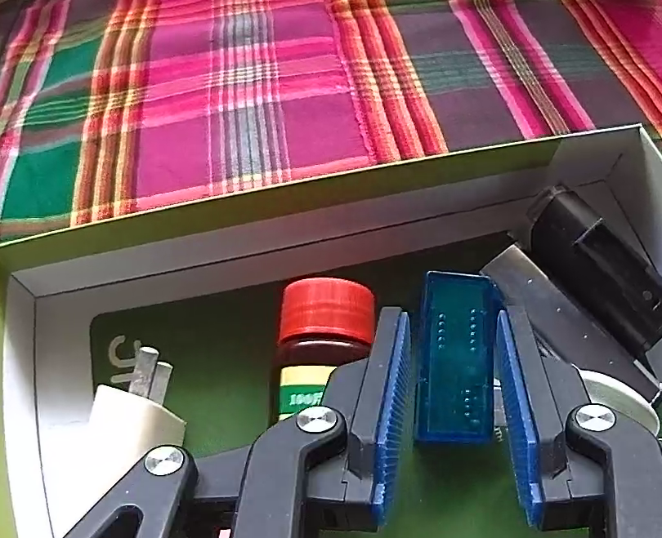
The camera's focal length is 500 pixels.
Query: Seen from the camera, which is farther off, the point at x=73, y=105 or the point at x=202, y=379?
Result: The point at x=73, y=105
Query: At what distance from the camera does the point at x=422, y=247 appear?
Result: 17.4 cm
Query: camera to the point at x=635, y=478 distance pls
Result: 6.1 cm
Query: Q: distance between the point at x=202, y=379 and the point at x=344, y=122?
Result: 11.8 cm
